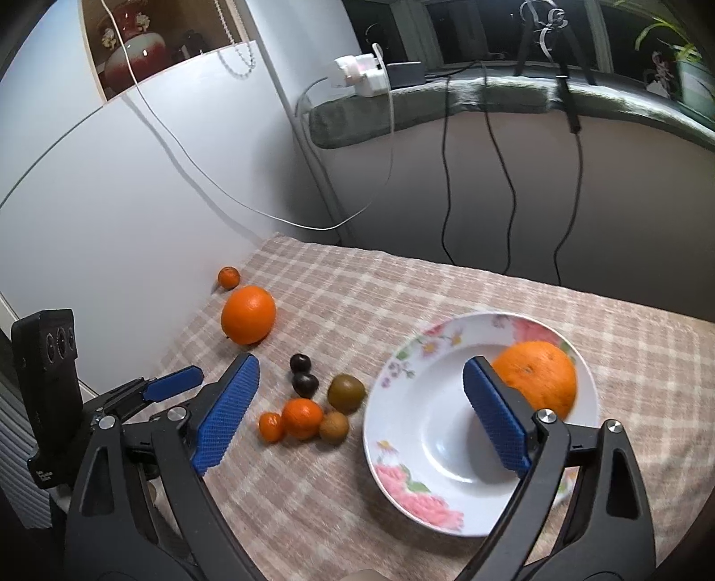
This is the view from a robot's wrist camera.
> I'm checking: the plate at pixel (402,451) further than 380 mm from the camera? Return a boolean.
false
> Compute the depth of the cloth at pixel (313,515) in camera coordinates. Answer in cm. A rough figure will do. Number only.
16
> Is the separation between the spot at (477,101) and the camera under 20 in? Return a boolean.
true
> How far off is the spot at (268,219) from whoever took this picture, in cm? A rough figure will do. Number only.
51
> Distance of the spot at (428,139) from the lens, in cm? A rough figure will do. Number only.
35
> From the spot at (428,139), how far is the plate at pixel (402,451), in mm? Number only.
384
